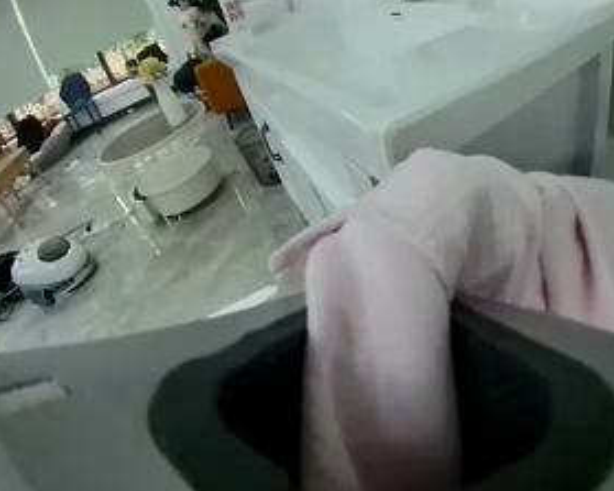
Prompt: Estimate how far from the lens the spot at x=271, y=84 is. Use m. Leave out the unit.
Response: 0.409

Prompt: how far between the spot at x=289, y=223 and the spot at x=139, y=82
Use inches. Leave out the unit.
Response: 172.6

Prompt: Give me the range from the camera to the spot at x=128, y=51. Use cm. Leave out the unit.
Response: 414.2

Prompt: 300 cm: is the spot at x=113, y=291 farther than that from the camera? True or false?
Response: False.

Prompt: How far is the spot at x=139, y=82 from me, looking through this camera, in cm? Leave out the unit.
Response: 443.3

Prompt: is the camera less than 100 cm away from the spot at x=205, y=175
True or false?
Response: False.

